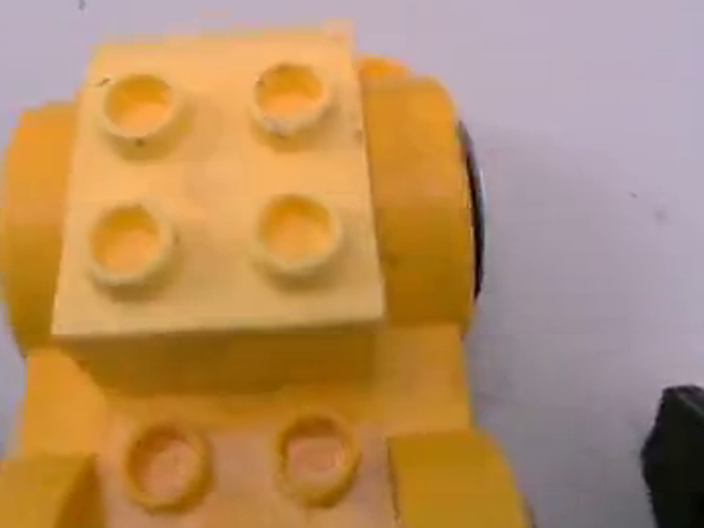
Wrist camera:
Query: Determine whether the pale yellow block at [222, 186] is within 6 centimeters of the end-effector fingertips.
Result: Yes
